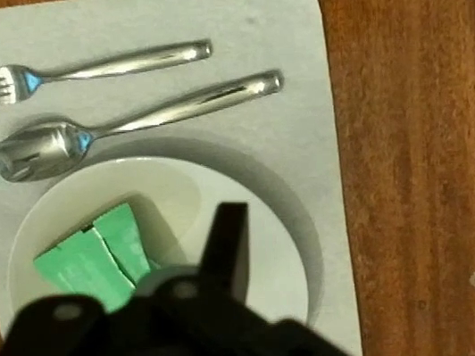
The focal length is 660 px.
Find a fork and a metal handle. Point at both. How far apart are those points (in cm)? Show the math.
Fork: at (5, 85), depth: about 46.1 cm
Metal handle: at (224, 95), depth: about 45.7 cm
Difference across the image: about 15.5 cm
Depth difference = 46.1 - 45.7 = 0.4 cm
Distance = sqrt(difference across the image^2 + depth difference^2) = sqrt(15.5^2 + 0.4^2) = 15.5 cm
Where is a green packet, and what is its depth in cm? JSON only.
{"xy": [97, 263], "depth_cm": 47.3}
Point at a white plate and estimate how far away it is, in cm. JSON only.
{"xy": [172, 189], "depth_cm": 47.2}
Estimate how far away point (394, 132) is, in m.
0.470
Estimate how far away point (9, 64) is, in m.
0.459
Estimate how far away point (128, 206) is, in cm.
46.4
